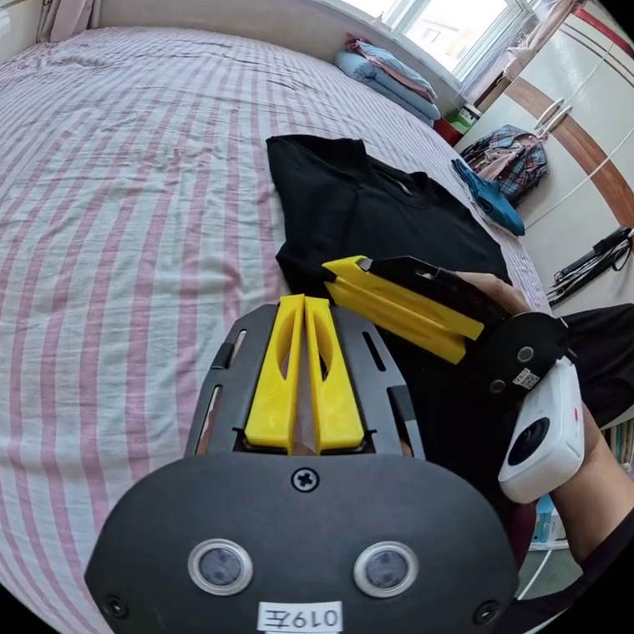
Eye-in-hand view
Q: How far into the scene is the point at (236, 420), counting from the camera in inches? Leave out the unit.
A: 2.6
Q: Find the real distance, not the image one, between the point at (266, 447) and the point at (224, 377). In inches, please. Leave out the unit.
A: 1.2
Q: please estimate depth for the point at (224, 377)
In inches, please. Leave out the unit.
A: 3.1
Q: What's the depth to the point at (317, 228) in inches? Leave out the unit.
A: 11.4
